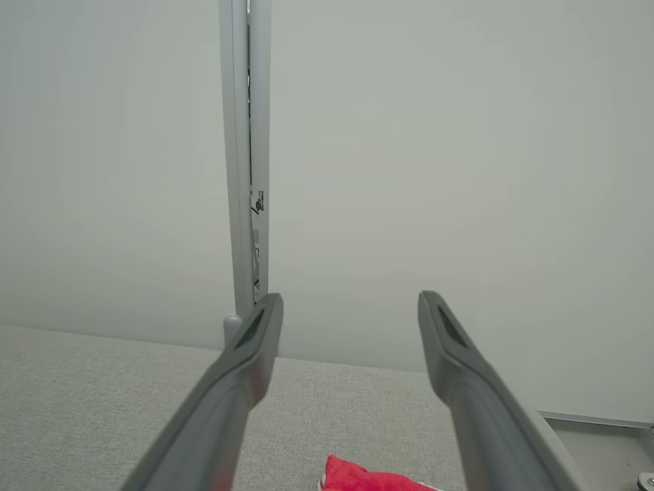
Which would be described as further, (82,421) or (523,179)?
(523,179)

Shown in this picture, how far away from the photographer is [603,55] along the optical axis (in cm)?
44.6

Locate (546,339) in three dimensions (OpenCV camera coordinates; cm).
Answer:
(45.1, 19.3, 66.3)

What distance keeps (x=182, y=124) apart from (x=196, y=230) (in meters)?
0.184

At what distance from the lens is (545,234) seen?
0.572 meters

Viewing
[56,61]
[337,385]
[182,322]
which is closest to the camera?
[337,385]

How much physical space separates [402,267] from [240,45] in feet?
1.491

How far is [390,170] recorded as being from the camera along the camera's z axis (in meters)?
0.559

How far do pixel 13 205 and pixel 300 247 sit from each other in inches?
20.56

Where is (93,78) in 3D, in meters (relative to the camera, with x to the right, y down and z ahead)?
(-0.362, -0.259, 0.529)

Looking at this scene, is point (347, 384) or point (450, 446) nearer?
point (450, 446)

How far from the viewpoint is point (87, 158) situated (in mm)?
581

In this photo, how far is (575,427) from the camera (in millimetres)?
743

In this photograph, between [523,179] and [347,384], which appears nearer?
[347,384]

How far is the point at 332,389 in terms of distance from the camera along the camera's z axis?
396mm

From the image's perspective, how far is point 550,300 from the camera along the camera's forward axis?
62.4 cm

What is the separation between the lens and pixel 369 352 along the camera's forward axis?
2.359ft

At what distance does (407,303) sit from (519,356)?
275 millimetres

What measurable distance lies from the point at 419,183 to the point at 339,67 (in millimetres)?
223

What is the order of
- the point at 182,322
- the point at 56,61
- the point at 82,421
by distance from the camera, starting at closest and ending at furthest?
the point at 82,421, the point at 56,61, the point at 182,322

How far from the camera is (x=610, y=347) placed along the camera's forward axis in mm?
649

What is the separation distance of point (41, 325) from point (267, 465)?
2.281ft

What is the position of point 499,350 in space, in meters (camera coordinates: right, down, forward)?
(0.362, 0.221, 0.685)
